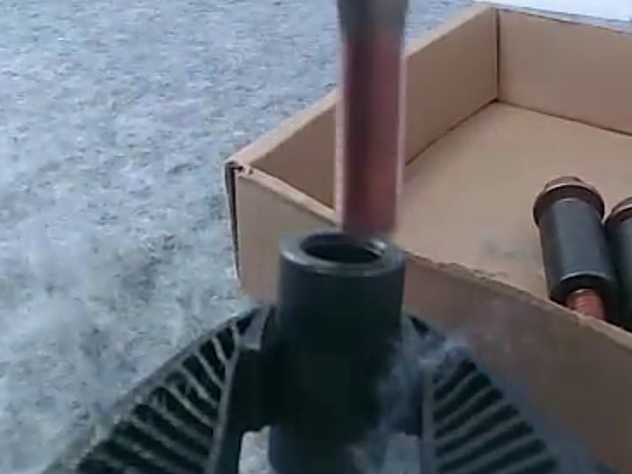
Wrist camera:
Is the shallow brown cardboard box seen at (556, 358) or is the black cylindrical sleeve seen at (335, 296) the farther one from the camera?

the shallow brown cardboard box

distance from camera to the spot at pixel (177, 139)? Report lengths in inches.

approximately 11.5 inches

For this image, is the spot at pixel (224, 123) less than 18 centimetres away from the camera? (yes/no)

no

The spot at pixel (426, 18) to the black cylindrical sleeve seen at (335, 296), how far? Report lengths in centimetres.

approximately 30.0 centimetres

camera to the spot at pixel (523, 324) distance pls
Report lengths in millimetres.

approximately 167 millimetres

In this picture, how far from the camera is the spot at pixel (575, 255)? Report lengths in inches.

approximately 8.2 inches

